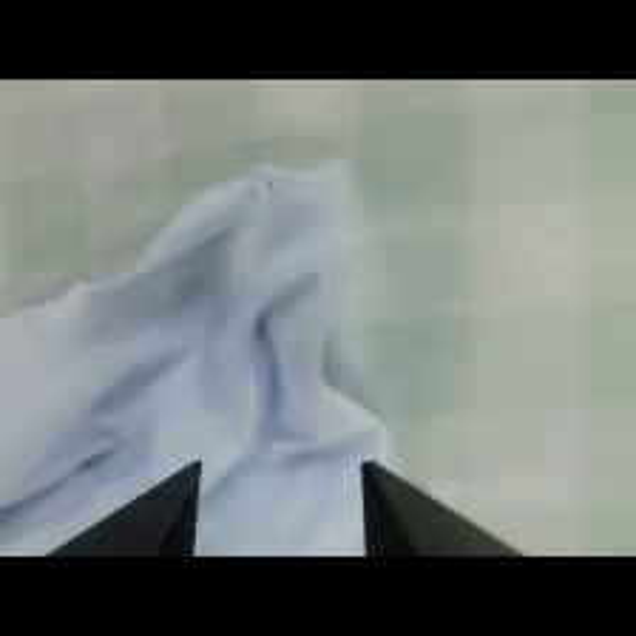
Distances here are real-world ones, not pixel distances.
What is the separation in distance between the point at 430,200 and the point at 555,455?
0.11 m

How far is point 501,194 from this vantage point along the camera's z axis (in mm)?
254

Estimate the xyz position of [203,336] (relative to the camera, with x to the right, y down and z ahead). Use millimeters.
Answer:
(-32, -8, 286)

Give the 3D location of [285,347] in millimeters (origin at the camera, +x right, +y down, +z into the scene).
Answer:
(4, -3, 276)

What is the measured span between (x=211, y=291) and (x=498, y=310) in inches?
4.69

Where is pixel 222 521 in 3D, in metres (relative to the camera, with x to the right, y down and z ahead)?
(-0.023, 0.073, 0.284)

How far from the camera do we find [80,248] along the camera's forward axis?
0.29m

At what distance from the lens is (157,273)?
28.7 cm

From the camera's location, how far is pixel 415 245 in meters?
0.26

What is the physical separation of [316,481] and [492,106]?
166mm

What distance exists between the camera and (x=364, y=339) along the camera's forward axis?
0.27 m

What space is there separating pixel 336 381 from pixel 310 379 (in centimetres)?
1.1

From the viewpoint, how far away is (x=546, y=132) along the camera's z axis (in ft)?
0.82

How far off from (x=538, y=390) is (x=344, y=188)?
11.1 cm

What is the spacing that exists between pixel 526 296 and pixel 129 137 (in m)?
0.18

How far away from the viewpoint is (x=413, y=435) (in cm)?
26.4

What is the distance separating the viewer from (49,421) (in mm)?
300

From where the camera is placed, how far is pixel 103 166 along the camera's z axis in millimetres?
292
